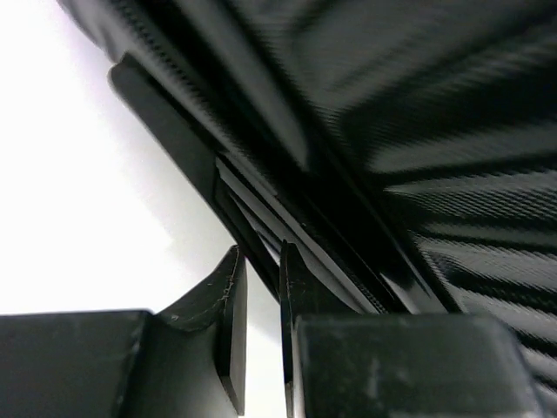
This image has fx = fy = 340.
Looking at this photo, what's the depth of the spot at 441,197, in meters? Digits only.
0.083
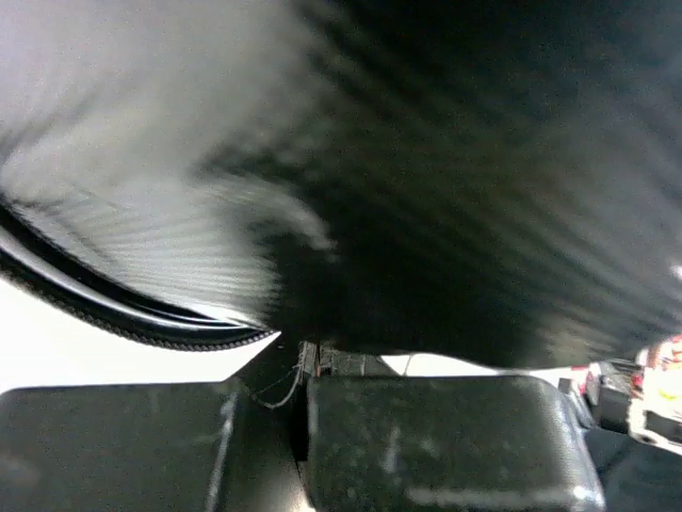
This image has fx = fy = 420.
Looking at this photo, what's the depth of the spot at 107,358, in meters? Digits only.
0.184
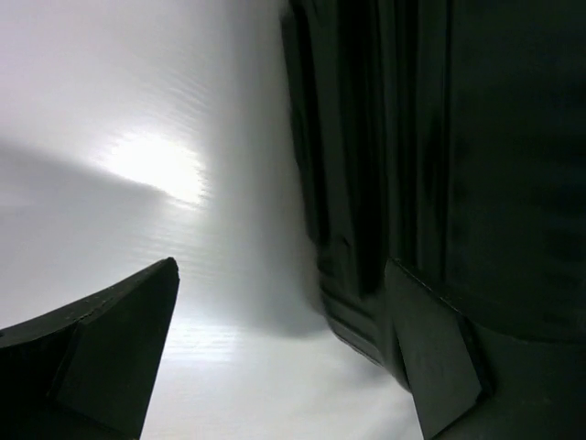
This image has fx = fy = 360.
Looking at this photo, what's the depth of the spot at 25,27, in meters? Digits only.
0.170
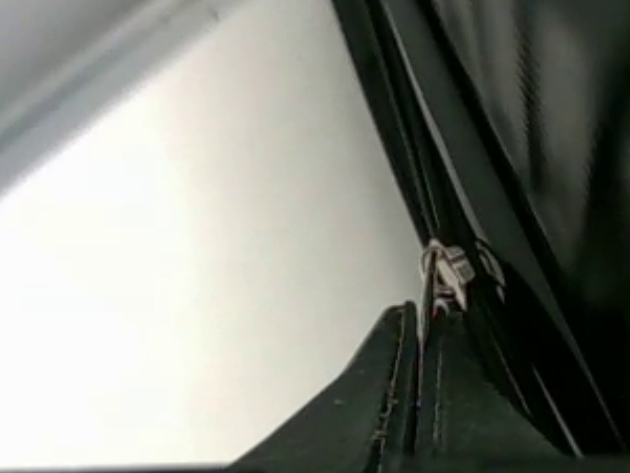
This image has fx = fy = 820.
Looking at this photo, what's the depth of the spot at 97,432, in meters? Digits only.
0.292
